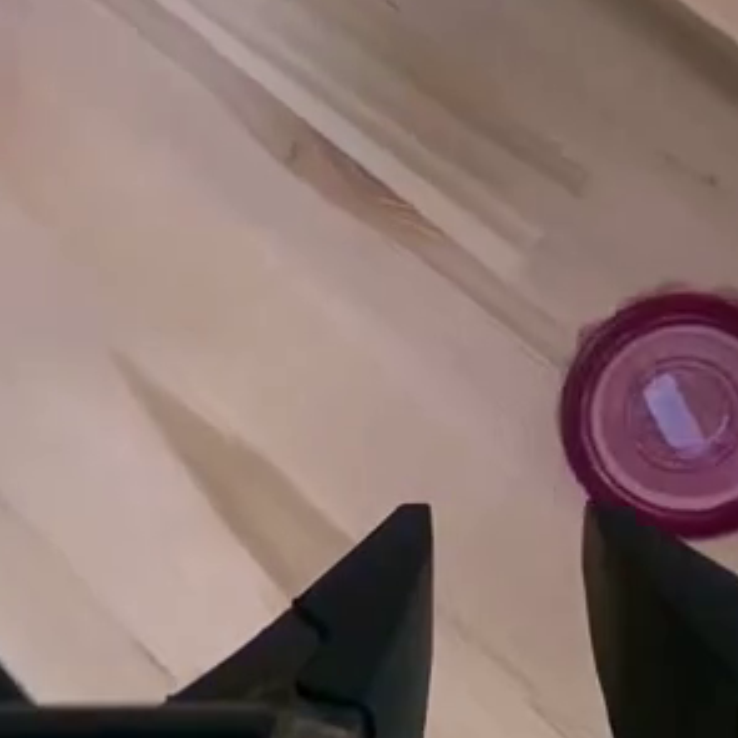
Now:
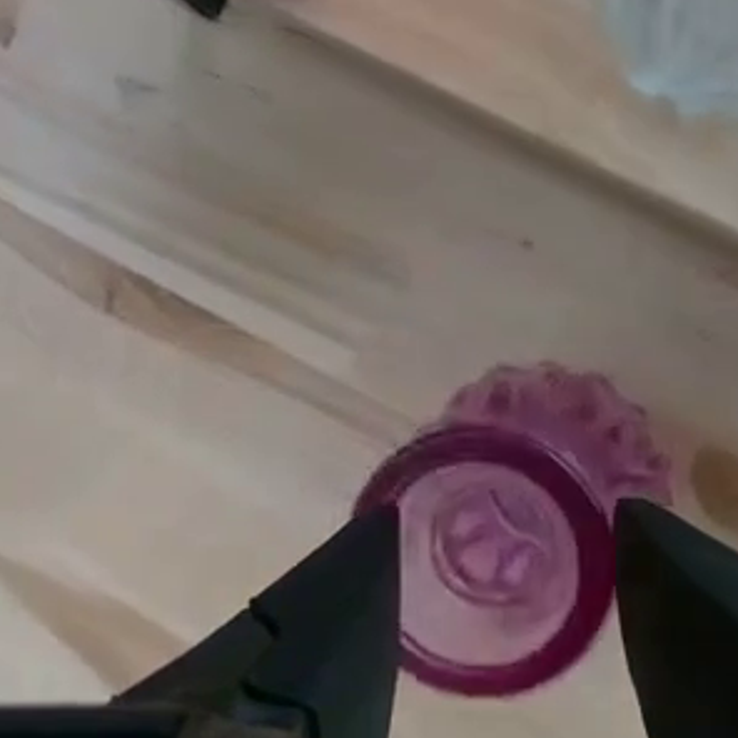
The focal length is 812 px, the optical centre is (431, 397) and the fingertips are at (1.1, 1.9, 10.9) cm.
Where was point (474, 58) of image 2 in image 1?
out of view
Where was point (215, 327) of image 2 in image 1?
[391, 203]
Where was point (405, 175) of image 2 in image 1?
[610, 92]
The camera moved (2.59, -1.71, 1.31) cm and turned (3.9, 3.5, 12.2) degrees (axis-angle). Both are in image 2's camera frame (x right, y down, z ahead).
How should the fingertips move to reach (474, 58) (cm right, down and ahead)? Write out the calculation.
Match in image 1: out of view, so can't triangulate
Depth ≈ 17.9 cm
Right of the camera = (x − centre x) × depth ÷ focal length = (474 − 431) × 17.9 ÷ 812 = 0.9 cm
Down from the camera = (y − centre y) × depth ÷ focal length = (58 − 397) × 17.9 ÷ 812 = -7.5 cm
Offset = (right, down, depth) − fingertips = (0.9, -7.5, 17.9) − (1.1, 1.9, 10.9) = (-0.2, -9.4, 7.0) cm
If I closed now, would that point be between the fingertips? no
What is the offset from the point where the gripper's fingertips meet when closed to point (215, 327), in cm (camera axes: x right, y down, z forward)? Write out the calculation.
Match in image 1: (391, 203)
Lens distortion: small
Without the rotation = (391, 203) rotated by (-3.9, -3.5, -12.2) degrees = (308, 277)
Disparity in x = 308 − 215 = 93 px
Pixels from centre = 308 − 431 = -123 px
Depth = (focal length × move right − pixels from centre × move ahead) ÷ disparity = (812 × 2.59 − (-123) × 1.31) ÷ 93 = (2103.08 − (-161.13)) ÷ 93 = 2264.21 ÷ 93 = 24.3 cm
Right of the camera = (x − centre x) × depth ÷ focal length = (215 − 431) × 24.3 ÷ 812 = -6.5 cm
Down from the camera = (y − centre y) × depth ÷ focal length = (327 − 397) × 24.3 ÷ 812 = -2.1 cm
Offset = (right, down, depth) − fingertips = (-6.5, -2.1, 24.3) − (1.1, 1.9, 10.9) = (-7.6, -4.0, 13.4) cm
If I closed now, would that point be between the fingertips? no
